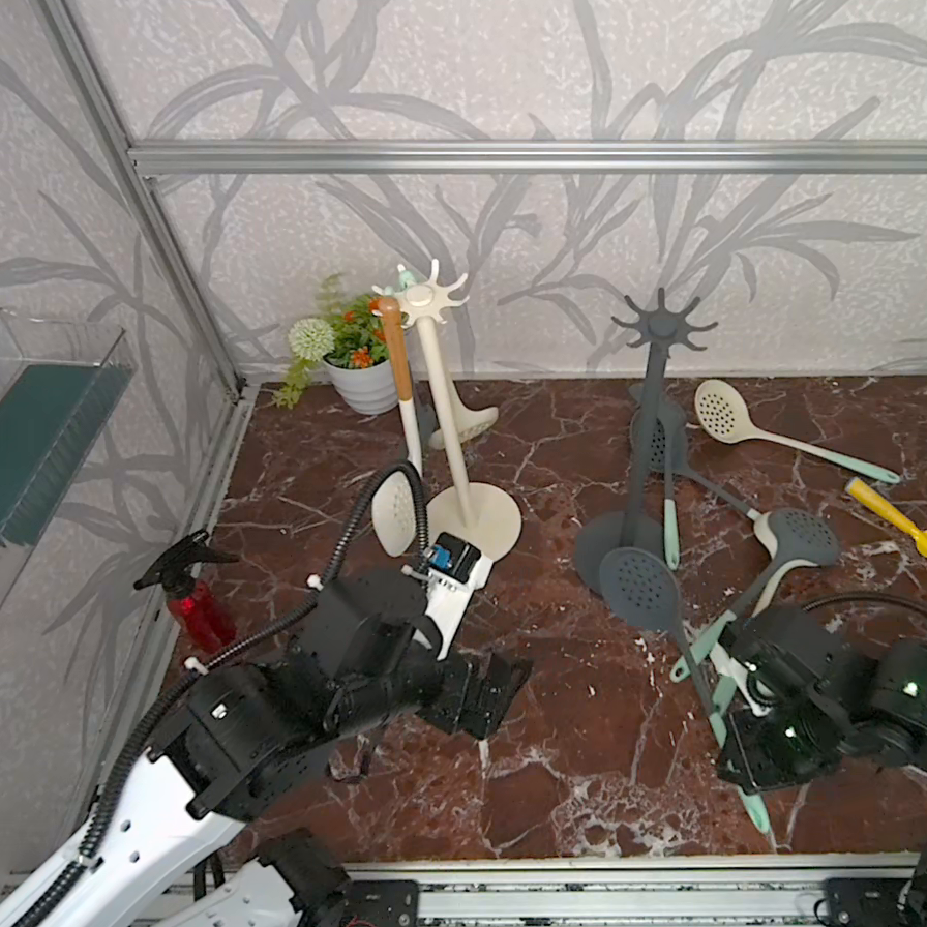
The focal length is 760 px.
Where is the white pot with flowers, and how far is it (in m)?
(341, 339), 1.078 m
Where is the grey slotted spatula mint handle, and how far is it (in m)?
(664, 420), 1.114 m
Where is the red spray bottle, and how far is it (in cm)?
(197, 614), 88.3 cm
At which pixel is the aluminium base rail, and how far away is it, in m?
(636, 918), 0.764 m
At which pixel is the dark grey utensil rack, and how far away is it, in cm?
(662, 325), 72.0 cm
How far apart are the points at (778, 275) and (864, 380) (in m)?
0.247
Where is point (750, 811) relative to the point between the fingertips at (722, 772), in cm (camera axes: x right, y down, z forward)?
1.7, 1.8, -4.1
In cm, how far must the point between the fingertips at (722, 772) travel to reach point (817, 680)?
21.9
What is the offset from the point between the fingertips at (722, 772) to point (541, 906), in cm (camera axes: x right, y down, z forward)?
-17.6, 14.9, 3.1
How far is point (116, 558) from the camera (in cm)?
97.0
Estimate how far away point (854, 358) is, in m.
1.260
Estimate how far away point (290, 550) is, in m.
1.033
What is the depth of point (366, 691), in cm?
53.5
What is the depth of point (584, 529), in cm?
104.9
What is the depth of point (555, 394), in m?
1.212
